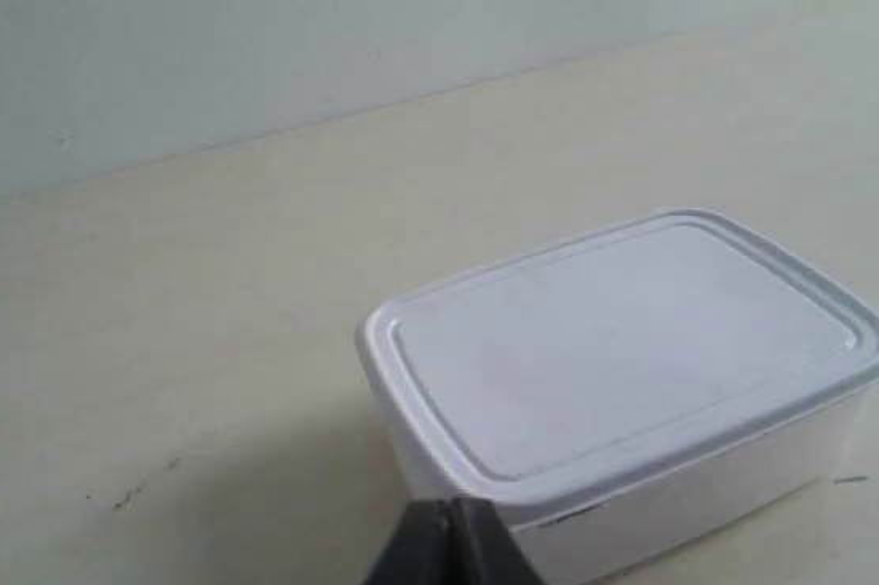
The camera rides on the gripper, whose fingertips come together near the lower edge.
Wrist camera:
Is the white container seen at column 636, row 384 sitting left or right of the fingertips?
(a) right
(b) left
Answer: a
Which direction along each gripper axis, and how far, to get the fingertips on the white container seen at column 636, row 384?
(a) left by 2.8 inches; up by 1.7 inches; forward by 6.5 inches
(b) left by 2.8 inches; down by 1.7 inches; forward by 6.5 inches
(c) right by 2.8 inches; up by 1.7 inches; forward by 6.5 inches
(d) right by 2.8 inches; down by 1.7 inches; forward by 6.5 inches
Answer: d
